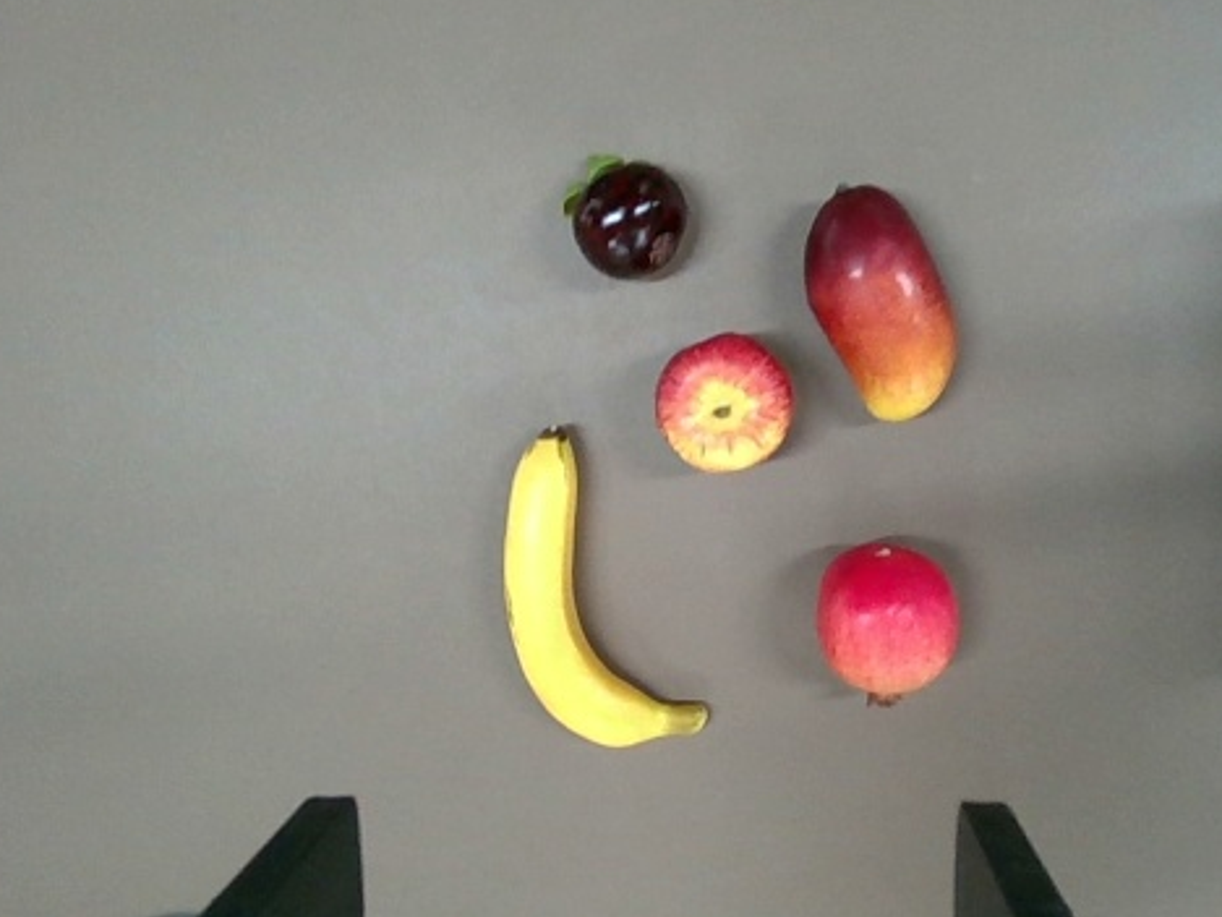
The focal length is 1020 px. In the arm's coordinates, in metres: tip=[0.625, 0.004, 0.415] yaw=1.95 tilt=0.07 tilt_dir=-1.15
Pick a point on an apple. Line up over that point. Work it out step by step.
Apple: at (721, 393)
Where the gripper would land: (755, 511)
Error right in the picture: about -0.013 m
Error up in the picture: about 0.069 m
Picture right, in the arm's axes = (cos(yaw), sin(yaw)) = (cos(1.95), sin(1.95)) = (-0.370, 0.929)
Picture up, in the arm's axes = (-sin(yaw), cos(yaw)) = (-0.929, -0.370)
Move = error right * picture right + error up * picture up = -0.013 * (-0.370, 0.929) + 0.069 * (-0.929, -0.370) = (-0.059, -0.038) m
Goal = tip + move = (0.625, 0.004) + (-0.059, -0.038) = (0.566, -0.034) m
Length of the move = sqrt((-0.059)^2 + (-0.038)^2) = 0.070 m
Lined up to begin with (within 0.02 m)? 0.070 >= 0.02, so no
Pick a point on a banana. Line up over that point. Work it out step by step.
Banana: at (583, 693)
Where the gripper would land: (755, 511)
Error right in the picture: about -0.097 m
Error up in the picture: about -0.098 m
Picture right, in the arm's axes = (cos(yaw), sin(yaw)) = (cos(1.95), sin(1.95)) = (-0.370, 0.929)
Picture up, in the arm's axes = (-sin(yaw), cos(yaw)) = (-0.929, -0.370)
Move = error right * picture right + error up * picture up = -0.097 * (-0.370, 0.929) + (-0.098) * (-0.929, -0.370) = (0.127, -0.054) m
Goal = tip + move = (0.625, 0.004) + (0.127, -0.054) = (0.752, -0.050) m
Length of the move = sqrt(0.127^2 + (-0.054)^2) = 0.138 m
Lined up to begin with (within 0.02 m)? 0.138 >= 0.02, so no
